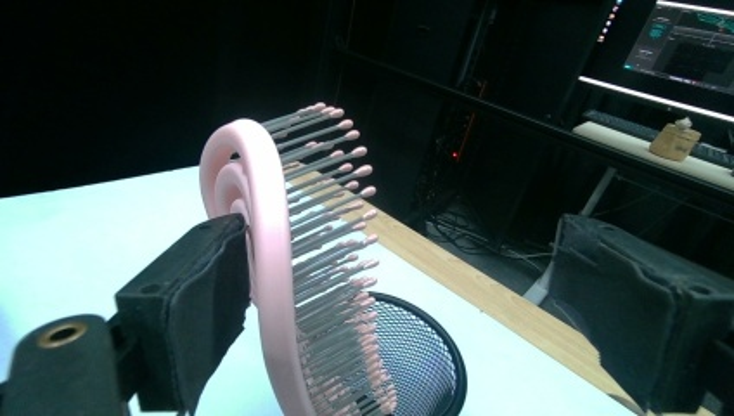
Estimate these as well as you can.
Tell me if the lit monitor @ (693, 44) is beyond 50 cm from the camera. Yes.
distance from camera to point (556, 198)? 170 cm.
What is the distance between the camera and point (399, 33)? 142 cm.
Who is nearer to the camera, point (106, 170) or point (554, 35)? Point (106, 170).
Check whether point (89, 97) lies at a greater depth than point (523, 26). No.
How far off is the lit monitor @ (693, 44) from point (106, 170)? 184 cm.
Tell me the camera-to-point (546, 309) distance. 160 cm.
